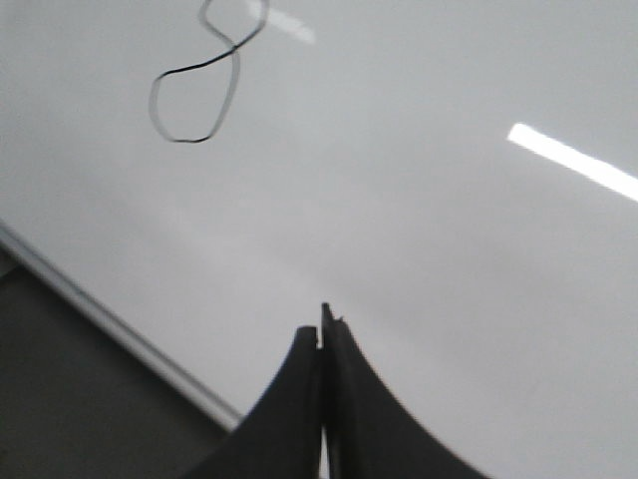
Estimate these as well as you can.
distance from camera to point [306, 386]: 9 centimetres.
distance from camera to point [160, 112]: 40 centimetres.
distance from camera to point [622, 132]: 27 centimetres.
